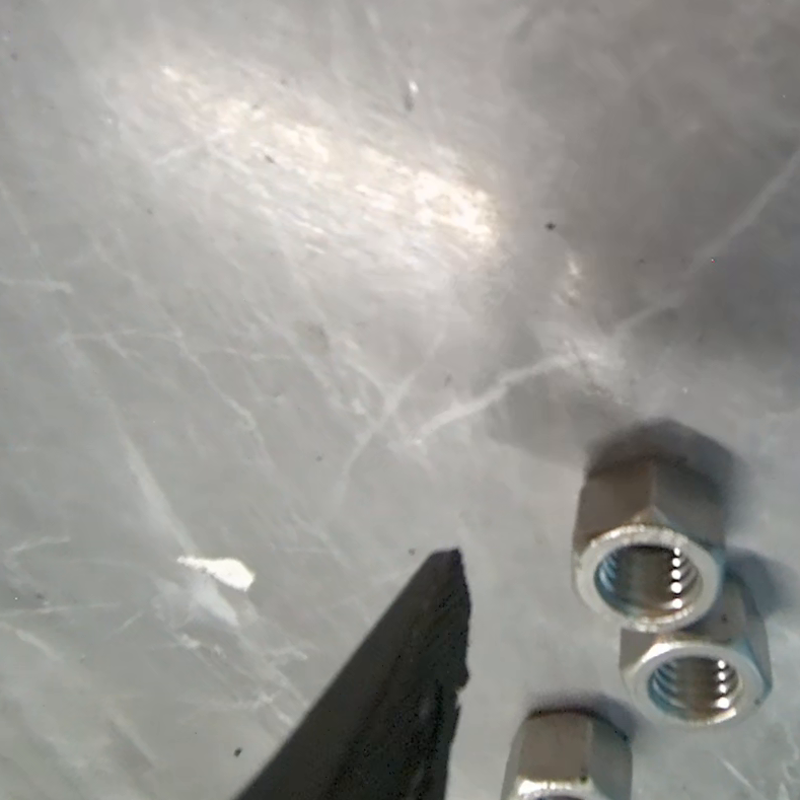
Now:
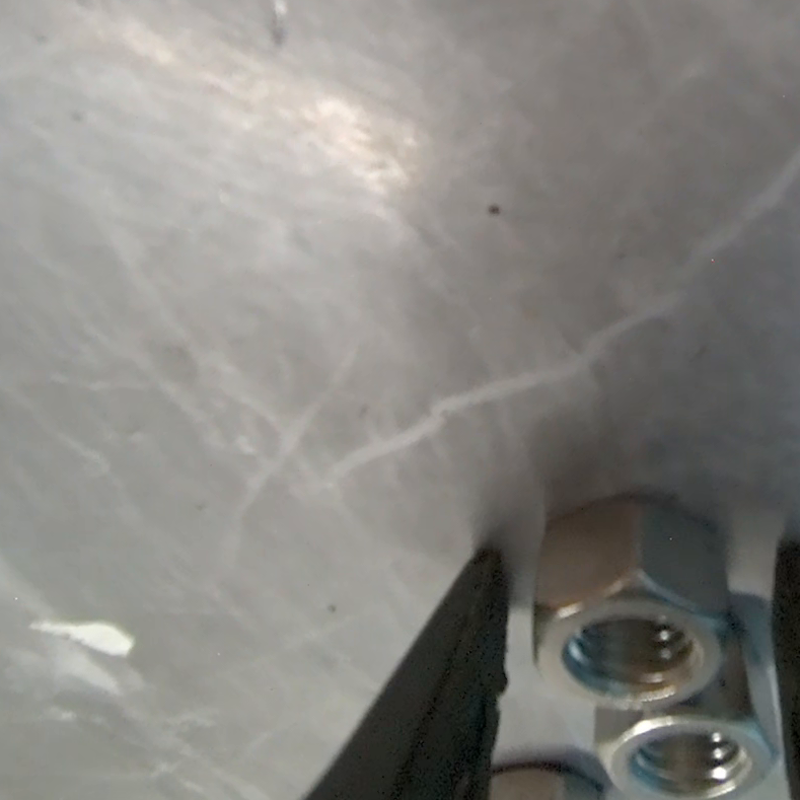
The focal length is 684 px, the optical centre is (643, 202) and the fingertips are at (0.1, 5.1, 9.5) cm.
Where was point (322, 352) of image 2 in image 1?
[421, 332]
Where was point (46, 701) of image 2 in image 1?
[179, 629]
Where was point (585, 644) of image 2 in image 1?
[612, 571]
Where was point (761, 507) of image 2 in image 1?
[754, 470]
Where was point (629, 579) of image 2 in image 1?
[646, 512]
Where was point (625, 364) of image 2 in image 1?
[643, 346]
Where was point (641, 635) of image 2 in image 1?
[657, 563]
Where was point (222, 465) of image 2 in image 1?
[339, 424]
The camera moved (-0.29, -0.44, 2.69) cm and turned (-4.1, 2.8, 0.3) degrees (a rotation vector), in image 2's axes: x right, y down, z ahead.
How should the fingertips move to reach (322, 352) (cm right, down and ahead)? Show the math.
Same point in image 1: (421, 332)
Lens distortion: small
Without the rotation = (421, 332) rotated by (4.1, -2.8, -0.3) degrees = (387, 285)
Parallax in y = 285 − 352 = -67 px
Pixels from centre = 285 − 202 = 83 px
Depth = (focal length × move down − pixels from centre × move ahead) / parallax = (684 × (-0.44) − 83 × 2.69) / (-67) = (-300.96 − 223.27) / (-67) = -524.23 / (-67) = 7.8 cm
Right of the camera = (x − centre x) × depth / focal length = (322 − 643) × 7.8 / 684 = -3.7 cm
Down from the camera = (y − centre y) × depth / focal length = (352 − 202) × 7.8 / 684 = 1.7 cm
From the fingertips = (right, down, depth) − fingertips = (-3.7, 1.7, 7.8) − (0.1, 5.1, 9.5) = (-3.8, -3.4, -1.7) cm
Between the fingers? no
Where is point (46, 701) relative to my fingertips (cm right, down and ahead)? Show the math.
Same point in image 1: (179, 629)
Lens distortion: small
Without the rotation = (179, 629) rotated by (4.1, -2.8, -0.3) degrees = (151, 579)
Parallax in y = 579 − 701 = -122 px
Pixels from centre = 579 − 202 = 377 px
Depth = (focal length × move down − pixels from centre × move ahead) / parallax = (684 × (-0.44) − 377 × 2.69) / (-122) = (-300.96 − 1014.13) / (-122) = -1315.09 / (-122) = 10.8 cm
Right of the camera ≈ -9.5 cm
Down from the camera ≈ 7.4 cm
From the fingertips = (right, down, depth) − fingertips = (-9.5, 7.4, 10.8) − (0.1, 5.1, 9.5) = (-9.6, 2.3, 1.3) cm
Between the fingers? no
